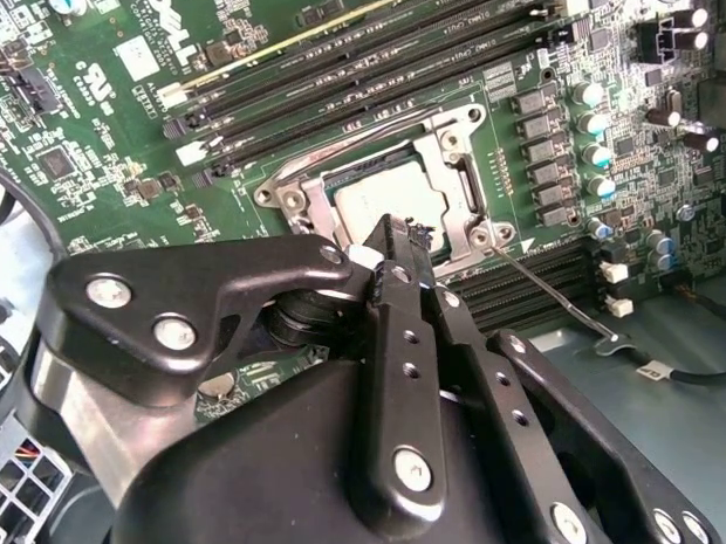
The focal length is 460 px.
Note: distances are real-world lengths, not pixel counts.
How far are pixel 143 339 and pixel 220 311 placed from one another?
0.76 inches

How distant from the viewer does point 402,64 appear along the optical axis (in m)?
0.177

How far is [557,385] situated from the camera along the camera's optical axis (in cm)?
10.8

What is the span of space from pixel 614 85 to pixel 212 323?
0.188 m

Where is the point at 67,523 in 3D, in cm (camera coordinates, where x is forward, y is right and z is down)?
(25.1, -16.1, 13.8)

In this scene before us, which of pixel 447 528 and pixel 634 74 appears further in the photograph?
pixel 634 74

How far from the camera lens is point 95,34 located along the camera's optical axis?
0.170 metres

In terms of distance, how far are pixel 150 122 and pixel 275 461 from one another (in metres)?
0.166

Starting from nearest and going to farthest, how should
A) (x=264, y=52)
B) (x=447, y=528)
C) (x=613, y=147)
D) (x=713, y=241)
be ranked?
(x=447, y=528)
(x=264, y=52)
(x=613, y=147)
(x=713, y=241)

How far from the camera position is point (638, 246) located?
0.220 metres

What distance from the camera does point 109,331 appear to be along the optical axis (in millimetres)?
65

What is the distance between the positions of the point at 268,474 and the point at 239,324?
4.0cm

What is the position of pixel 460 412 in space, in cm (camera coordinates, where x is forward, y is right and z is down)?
(9.0, 1.9, 2.7)

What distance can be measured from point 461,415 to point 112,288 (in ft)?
0.216

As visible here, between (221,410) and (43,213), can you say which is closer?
(43,213)

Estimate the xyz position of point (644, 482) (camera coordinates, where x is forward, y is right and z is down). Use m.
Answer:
(0.087, 0.053, 0.040)

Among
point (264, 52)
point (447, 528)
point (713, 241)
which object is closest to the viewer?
point (447, 528)

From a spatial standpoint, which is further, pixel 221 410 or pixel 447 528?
pixel 221 410

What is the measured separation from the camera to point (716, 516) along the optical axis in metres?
0.148

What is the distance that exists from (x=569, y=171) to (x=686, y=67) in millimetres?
58

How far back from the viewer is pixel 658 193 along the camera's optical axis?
208mm

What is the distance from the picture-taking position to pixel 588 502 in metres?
0.093

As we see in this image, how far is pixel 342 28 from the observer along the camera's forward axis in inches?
6.70
